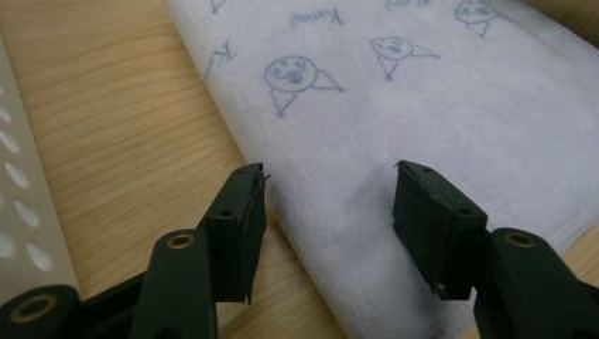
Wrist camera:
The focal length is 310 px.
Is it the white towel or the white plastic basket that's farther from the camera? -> the white towel
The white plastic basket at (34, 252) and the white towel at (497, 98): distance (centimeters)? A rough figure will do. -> roughly 17cm
